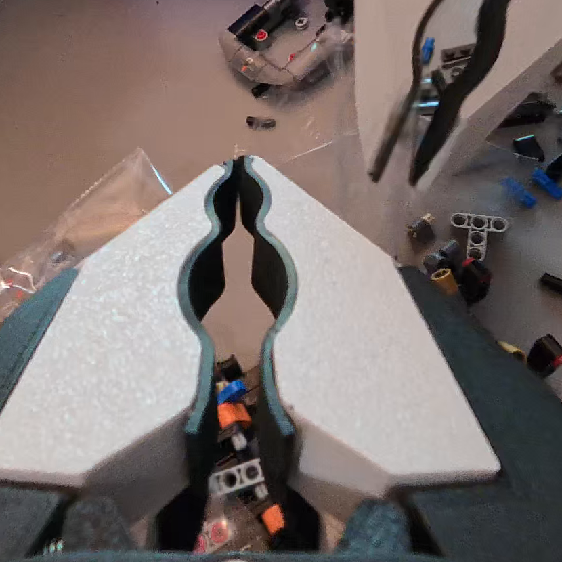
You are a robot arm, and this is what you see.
larger camera distance the point at [300, 78] or the point at [22, 543]:
The point at [300, 78]
the point at [100, 154] distance to camera:
318 millimeters
the point at [414, 436] camera depth:
72 millimeters
viewer distance to the point at [282, 445]:
74 millimeters
the point at [414, 436] → the point at [485, 25] length:
109 millimeters
the point at [541, 204] or the point at [485, 25] in front:
The point at [485, 25]
est. distance the point at [541, 204] to the point at [22, 543]:
245 millimeters
